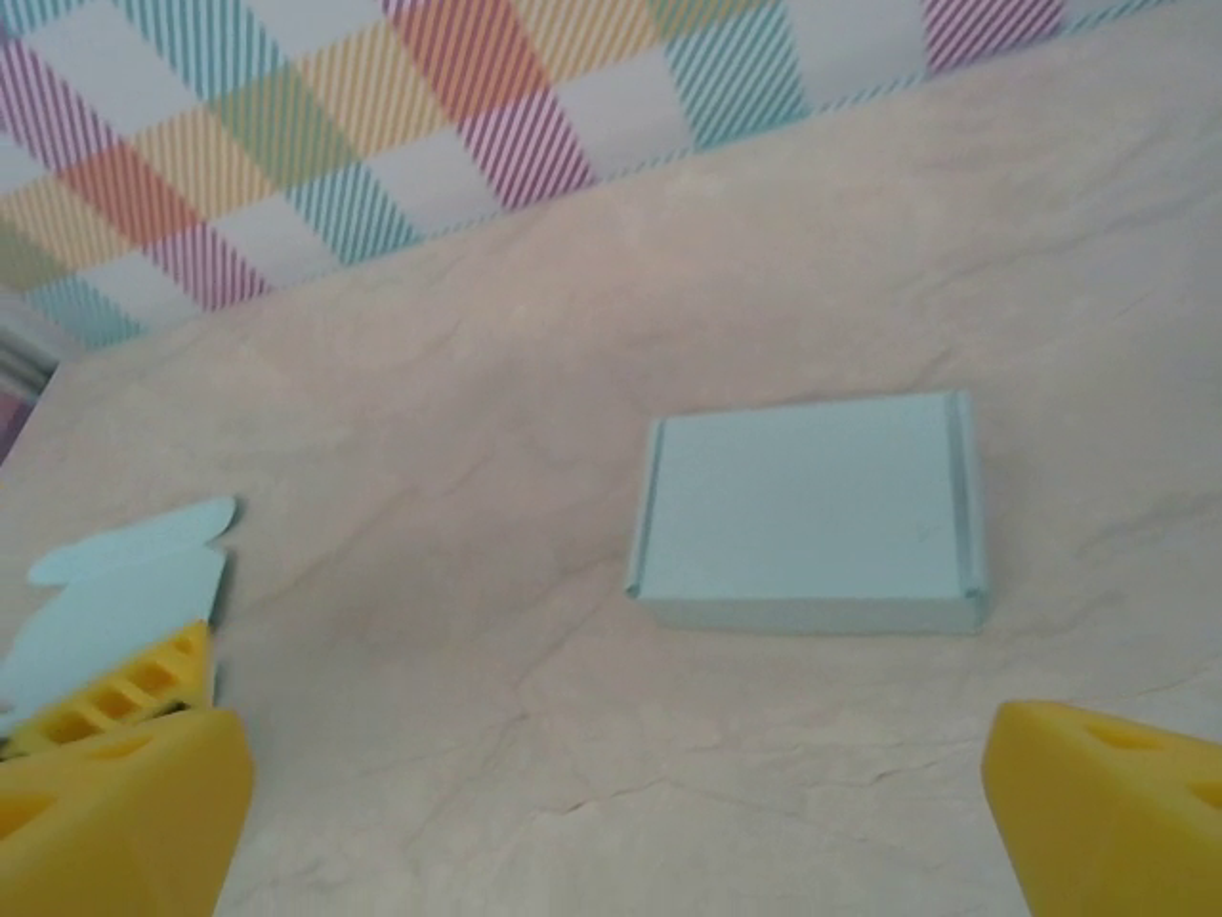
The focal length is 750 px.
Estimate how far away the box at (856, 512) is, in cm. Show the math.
True size ≈ 15.4 cm
Endpoints: (640, 512), (982, 512)
Size in the image = 982 − 640 = 342 px
Distance from the camera = focal length × true size ÷ size in the image = 750 × 15.4 ÷ 342 = 33.8 cm
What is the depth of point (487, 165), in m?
0.622
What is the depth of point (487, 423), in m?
0.513
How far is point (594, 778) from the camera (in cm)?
35.8
